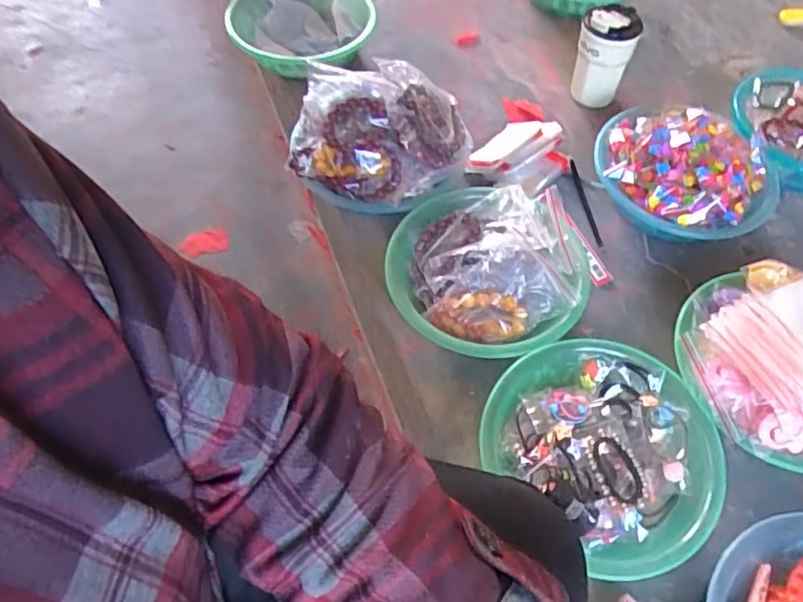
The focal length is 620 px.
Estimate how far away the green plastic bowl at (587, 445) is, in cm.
64.3
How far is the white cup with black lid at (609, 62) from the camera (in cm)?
95.9
